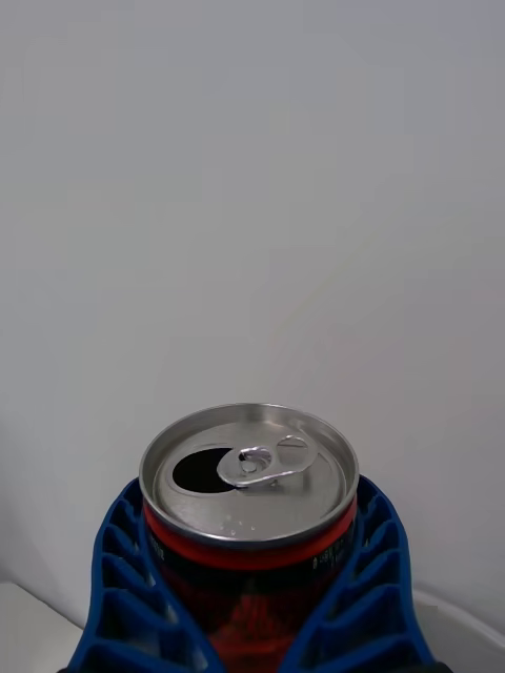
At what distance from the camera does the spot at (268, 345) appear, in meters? 0.210
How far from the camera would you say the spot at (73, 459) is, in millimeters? 363
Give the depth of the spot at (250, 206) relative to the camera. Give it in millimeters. 193
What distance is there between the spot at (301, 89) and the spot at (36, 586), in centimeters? 67.1
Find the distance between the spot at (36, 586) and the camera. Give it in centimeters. 56.0
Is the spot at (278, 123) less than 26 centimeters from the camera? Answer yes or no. yes
